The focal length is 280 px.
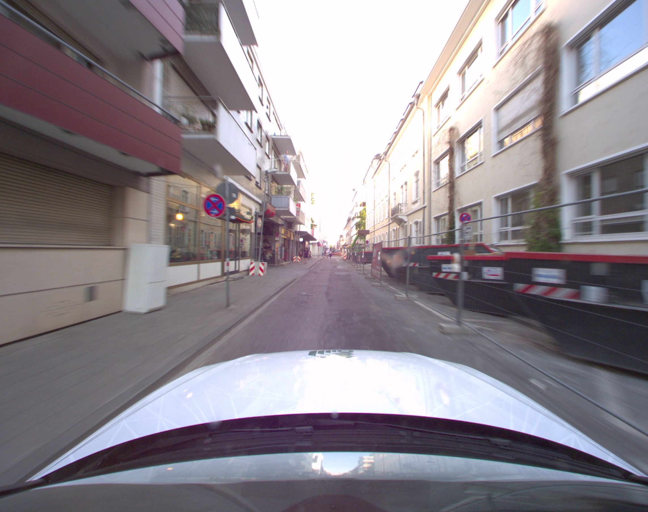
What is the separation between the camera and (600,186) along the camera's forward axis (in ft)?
29.2

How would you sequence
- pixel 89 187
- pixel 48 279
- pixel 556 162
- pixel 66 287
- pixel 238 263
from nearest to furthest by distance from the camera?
1. pixel 48 279
2. pixel 66 287
3. pixel 89 187
4. pixel 556 162
5. pixel 238 263

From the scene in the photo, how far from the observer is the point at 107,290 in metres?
5.63

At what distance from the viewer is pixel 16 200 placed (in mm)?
4245

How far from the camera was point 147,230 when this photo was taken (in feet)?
22.3

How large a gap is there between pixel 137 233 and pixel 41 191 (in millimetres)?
1949

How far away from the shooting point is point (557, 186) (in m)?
8.33

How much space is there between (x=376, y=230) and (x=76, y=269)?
130 ft

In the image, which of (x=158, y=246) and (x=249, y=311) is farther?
(x=249, y=311)

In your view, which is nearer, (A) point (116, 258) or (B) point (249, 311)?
(A) point (116, 258)

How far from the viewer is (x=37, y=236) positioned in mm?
4565

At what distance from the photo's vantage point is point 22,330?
4.14m

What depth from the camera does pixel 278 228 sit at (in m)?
24.9

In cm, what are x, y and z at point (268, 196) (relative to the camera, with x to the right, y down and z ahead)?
(-396, -423, 1961)

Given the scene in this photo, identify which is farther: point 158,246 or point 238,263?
point 238,263

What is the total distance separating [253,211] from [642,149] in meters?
15.5

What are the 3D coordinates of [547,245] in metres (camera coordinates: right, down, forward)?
(7.02, -0.34, 8.54)

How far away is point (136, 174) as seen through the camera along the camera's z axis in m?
6.37

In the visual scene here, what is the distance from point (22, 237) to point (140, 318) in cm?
236

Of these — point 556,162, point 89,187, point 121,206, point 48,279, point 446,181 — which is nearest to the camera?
point 48,279

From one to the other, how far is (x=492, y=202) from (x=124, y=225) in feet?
43.9

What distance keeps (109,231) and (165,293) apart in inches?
69.8

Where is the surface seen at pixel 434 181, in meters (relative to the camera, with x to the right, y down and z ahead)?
(7.79, -5.17, 19.12)
